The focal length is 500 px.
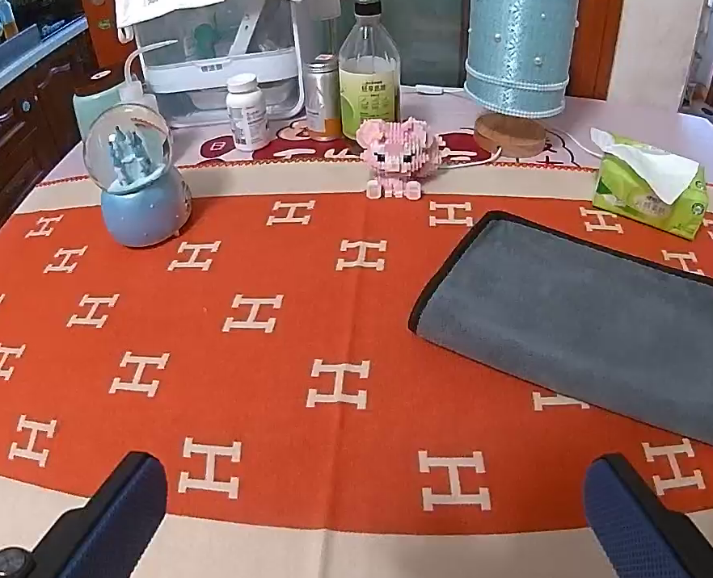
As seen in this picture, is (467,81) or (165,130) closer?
(165,130)

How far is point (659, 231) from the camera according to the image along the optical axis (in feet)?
1.627

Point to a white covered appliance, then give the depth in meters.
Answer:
(228, 12), 0.605 meters

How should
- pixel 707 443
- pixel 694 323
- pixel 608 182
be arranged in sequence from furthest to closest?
1. pixel 608 182
2. pixel 694 323
3. pixel 707 443

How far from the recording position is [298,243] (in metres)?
0.503

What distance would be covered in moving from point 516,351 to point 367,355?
0.118 m

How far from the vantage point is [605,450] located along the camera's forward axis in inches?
12.66

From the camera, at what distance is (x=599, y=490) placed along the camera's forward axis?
0.328ft

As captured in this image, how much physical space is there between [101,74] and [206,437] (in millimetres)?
546

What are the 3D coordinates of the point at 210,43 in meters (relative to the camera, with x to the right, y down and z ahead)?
(-0.213, -0.360, 0.641)

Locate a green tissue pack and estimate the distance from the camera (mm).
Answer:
(652,190), 460 mm

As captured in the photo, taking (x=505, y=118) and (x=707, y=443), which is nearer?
(x=707, y=443)

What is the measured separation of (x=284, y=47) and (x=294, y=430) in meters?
0.524

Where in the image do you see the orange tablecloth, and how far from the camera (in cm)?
(244, 383), 38.4 cm

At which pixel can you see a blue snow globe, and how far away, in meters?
[143,190], 0.477 meters

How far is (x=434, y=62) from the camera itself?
806mm

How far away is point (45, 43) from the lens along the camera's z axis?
1455 millimetres

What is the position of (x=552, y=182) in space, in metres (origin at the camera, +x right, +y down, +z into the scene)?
(0.238, -0.133, 0.566)

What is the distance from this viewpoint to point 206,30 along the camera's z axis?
0.633 m

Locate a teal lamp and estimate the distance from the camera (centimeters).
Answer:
(523,52), 50.5 centimeters

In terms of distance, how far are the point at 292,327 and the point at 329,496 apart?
15.7 cm

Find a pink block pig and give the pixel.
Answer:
[402,157]

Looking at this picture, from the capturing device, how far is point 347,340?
411 millimetres
